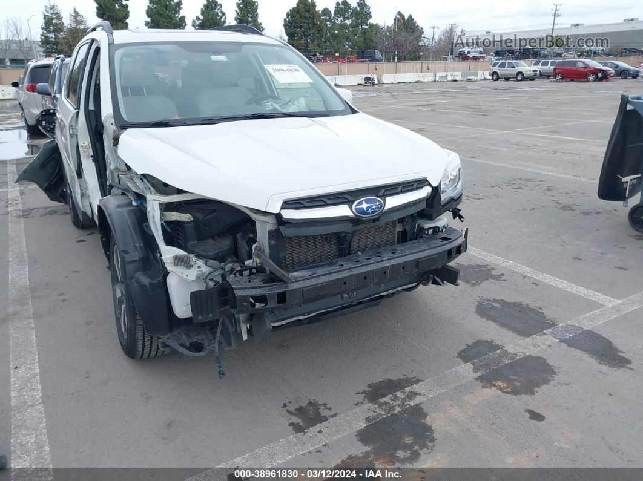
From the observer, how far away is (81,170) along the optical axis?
4.86 metres

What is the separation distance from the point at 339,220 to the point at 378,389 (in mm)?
1142

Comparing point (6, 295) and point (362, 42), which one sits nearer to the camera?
point (6, 295)

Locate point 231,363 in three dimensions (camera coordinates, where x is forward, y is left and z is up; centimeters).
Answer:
(358, 61, -83)

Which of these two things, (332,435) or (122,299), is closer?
(332,435)

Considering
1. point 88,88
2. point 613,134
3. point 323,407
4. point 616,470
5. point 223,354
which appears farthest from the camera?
point 613,134

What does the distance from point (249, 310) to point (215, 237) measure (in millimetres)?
540

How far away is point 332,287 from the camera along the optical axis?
2.88m

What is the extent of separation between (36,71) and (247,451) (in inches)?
567

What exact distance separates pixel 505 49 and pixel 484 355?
67.5 m

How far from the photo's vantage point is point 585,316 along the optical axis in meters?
4.16

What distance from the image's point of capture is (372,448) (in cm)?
279

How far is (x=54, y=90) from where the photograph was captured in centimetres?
713

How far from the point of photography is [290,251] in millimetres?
2953

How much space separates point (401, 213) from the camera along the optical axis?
309cm

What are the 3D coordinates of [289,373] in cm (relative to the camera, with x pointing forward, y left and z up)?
(348, 21, -87)

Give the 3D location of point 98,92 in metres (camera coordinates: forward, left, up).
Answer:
(4.24, 1.78, 1.19)

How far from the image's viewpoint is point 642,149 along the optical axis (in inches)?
228

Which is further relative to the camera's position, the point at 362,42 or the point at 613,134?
the point at 362,42

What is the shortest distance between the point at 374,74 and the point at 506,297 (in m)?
39.6

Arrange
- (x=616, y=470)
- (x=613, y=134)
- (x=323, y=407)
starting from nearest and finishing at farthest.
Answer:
1. (x=616, y=470)
2. (x=323, y=407)
3. (x=613, y=134)

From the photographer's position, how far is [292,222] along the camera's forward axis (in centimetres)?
279

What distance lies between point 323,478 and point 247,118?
248 centimetres
